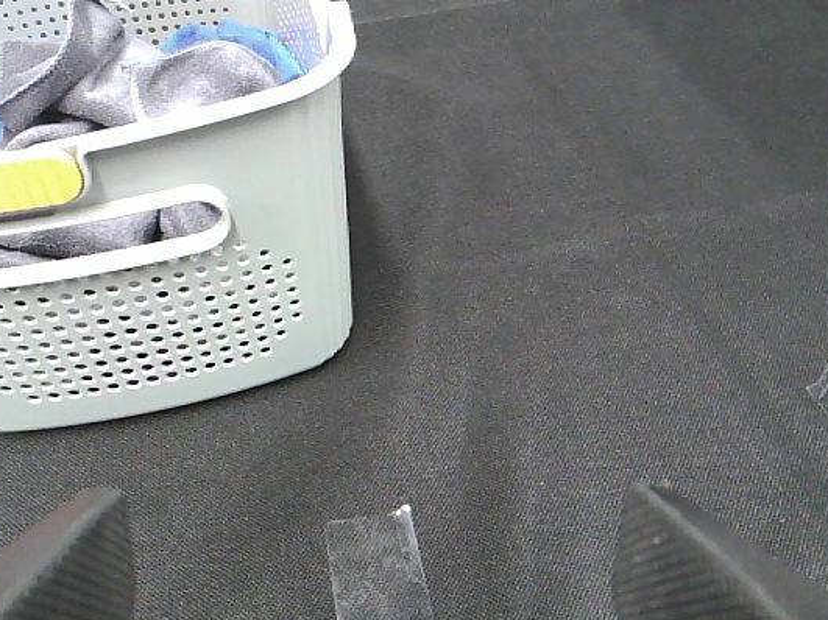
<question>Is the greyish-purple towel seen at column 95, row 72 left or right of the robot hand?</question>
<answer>left</answer>
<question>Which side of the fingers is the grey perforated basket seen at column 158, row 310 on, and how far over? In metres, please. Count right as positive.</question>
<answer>-0.100</answer>
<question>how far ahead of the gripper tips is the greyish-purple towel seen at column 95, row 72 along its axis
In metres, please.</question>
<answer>0.375</answer>
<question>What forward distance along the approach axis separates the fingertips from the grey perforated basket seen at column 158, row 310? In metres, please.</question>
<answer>0.252</answer>
